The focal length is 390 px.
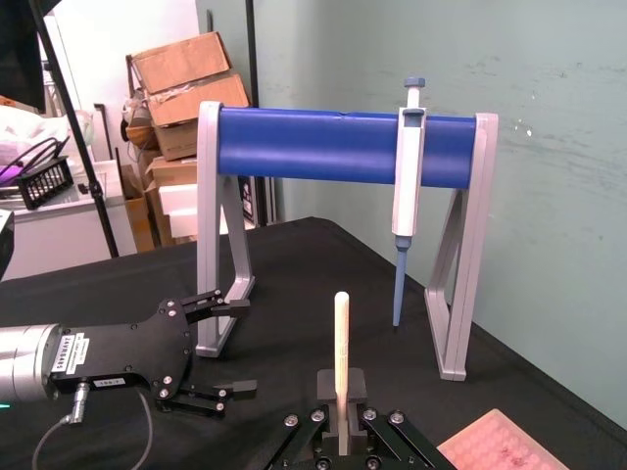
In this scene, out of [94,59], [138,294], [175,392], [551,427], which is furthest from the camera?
[94,59]

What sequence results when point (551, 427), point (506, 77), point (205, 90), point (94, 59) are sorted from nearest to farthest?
point (551, 427) < point (506, 77) < point (205, 90) < point (94, 59)

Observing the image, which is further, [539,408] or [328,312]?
[328,312]

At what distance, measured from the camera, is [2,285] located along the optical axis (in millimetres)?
576

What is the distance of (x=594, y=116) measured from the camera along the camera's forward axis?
0.58 m

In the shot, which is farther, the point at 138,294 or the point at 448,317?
the point at 138,294

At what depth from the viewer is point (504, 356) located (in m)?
0.46

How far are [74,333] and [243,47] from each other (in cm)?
172.2

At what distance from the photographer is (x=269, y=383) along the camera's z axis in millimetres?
421

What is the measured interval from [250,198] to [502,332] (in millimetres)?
1167

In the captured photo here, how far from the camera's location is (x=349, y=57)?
1.06 m

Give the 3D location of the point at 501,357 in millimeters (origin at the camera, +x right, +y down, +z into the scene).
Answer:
(221, 140, 461)

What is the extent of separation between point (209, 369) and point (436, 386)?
0.833 ft

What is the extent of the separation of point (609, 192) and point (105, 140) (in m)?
2.38

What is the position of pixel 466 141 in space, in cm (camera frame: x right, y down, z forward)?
(14.5, -9.7, 37.3)

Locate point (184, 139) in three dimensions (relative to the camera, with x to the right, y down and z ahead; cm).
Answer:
(-56.5, -43.4, 163.9)

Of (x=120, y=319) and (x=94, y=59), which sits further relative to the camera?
(x=94, y=59)

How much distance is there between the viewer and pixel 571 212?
0.64m

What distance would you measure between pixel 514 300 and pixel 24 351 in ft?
2.59

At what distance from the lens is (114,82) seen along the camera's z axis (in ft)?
6.97

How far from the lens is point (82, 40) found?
1974 mm

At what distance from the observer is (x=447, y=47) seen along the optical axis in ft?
2.55

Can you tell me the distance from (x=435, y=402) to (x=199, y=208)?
32.0 centimetres
